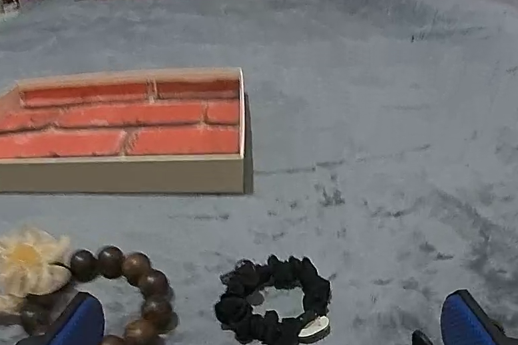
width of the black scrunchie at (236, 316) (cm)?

6

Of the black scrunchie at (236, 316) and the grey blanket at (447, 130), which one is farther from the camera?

grey blanket

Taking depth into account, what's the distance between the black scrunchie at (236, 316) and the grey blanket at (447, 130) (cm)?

35

